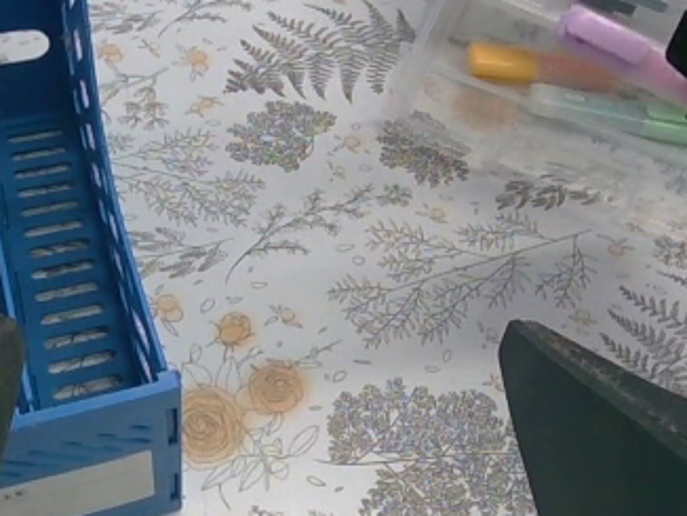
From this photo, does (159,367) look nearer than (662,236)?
Yes

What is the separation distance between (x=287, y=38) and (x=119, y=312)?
0.810 feet

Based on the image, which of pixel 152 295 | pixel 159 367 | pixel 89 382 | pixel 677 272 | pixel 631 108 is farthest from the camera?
pixel 631 108

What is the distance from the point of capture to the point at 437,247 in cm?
48.3

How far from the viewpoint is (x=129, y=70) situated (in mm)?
528

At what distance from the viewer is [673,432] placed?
9.6cm

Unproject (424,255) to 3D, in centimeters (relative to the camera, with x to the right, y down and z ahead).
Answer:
(4.5, -0.1, 47.8)

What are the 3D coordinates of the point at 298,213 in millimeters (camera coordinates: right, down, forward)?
(-27, -26, 482)

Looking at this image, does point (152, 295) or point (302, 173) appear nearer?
point (152, 295)

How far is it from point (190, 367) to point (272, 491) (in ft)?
0.246

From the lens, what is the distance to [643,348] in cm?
46.6

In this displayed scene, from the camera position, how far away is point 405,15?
0.602m

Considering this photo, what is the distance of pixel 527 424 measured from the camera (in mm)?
142

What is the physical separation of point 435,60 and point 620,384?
0.487 meters

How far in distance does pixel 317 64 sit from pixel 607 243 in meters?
0.219

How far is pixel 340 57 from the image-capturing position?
565mm

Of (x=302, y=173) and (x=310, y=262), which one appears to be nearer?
(x=310, y=262)

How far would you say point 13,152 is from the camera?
46.6cm

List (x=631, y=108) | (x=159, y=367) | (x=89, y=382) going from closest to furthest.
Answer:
(x=159, y=367)
(x=89, y=382)
(x=631, y=108)

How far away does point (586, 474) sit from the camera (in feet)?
0.384

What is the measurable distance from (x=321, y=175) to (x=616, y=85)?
200 millimetres

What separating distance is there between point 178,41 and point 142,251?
177 millimetres

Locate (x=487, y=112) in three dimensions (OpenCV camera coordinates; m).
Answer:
(0.094, -0.096, 0.555)
